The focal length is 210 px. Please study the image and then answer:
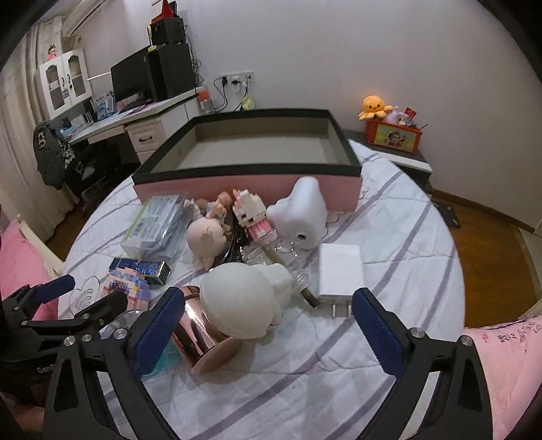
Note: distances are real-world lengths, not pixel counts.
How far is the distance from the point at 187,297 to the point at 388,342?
0.123m

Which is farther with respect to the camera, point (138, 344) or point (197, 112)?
point (197, 112)

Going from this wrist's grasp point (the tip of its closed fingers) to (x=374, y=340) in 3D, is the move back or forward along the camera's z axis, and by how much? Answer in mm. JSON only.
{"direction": "back", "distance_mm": 53}

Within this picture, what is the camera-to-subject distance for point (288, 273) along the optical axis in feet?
0.492

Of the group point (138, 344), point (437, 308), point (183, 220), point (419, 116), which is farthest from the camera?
point (419, 116)

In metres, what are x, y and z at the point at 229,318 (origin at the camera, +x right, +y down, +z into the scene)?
(-0.019, 0.045, 0.102)

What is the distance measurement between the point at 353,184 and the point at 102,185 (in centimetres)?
211.0

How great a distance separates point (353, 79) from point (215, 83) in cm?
91.0

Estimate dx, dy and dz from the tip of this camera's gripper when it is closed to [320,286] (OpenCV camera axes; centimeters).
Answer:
(4.0, 0.5, 2.3)

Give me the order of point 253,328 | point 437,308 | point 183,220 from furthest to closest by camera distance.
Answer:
point 183,220 > point 437,308 > point 253,328

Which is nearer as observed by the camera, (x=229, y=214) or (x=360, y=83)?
(x=229, y=214)

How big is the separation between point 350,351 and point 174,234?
0.198 m

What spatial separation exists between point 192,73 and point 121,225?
4.440 ft

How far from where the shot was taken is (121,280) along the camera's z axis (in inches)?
6.08

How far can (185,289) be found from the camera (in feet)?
0.451

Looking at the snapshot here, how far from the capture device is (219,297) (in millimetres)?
104

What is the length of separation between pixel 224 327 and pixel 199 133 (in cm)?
41.1

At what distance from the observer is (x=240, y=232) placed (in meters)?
0.206

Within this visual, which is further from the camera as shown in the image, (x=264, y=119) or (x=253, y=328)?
(x=264, y=119)

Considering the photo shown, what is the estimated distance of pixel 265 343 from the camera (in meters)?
0.142

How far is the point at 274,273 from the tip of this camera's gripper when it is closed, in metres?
0.016

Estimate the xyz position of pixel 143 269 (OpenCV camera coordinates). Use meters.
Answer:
(-0.123, 0.037, 0.180)

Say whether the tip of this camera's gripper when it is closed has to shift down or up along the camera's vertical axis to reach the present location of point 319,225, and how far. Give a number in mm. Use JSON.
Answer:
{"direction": "up", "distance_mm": 43}

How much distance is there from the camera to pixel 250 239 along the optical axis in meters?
0.196

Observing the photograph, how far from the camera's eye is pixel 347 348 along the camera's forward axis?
0.429ft

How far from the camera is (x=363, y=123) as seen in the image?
3.679ft

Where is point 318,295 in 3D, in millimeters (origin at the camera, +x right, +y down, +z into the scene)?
(39, 48, 151)
